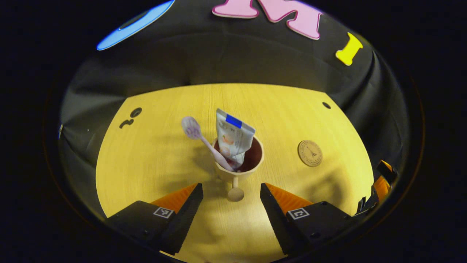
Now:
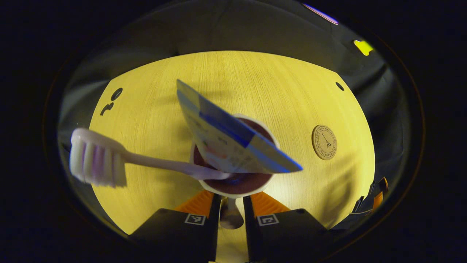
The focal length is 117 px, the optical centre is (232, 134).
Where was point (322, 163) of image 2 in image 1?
[309, 169]
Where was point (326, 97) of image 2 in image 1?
[312, 117]
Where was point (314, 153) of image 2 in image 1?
[301, 162]
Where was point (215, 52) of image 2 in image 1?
[220, 84]
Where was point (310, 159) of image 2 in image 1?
[297, 167]
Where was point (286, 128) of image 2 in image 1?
[275, 143]
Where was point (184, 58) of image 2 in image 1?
[195, 89]
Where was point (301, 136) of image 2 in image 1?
[288, 149]
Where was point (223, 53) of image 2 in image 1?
[225, 86]
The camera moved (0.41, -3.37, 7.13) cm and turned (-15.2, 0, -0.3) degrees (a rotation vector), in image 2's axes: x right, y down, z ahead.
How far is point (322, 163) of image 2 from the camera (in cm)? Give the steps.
Match in image 1: (309, 169)
Lens distortion: too large to triangulate
Depth by eye ≈ 19.4 cm
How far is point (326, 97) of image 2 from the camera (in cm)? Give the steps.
Match in image 1: (312, 117)
Lens distortion: too large to triangulate
Depth by eye ≈ 26.6 cm
